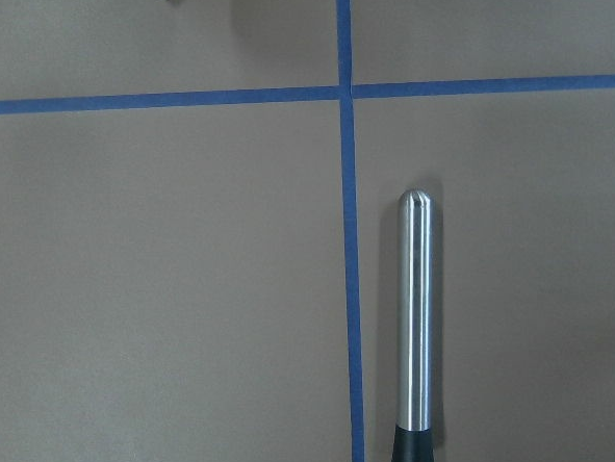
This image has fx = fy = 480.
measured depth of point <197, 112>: 14.0 inches
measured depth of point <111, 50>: 13.9 inches
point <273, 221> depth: 14.3 inches
